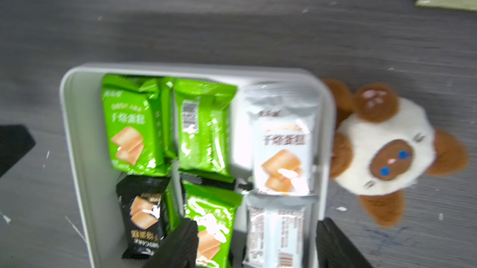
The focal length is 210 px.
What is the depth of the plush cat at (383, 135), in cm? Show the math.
Physical size ≈ 7.3 cm
Endpoints: (337, 182), (415, 103)
Size in pixels = √((415 - 337)² + (182 - 103)²) = 111 px
Depth = focal length × physical size / size in pixels = 210 × 7.3 / 111 = 13.8 cm
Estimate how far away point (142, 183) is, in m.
0.183
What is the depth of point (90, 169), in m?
0.162
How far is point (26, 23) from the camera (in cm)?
20.8
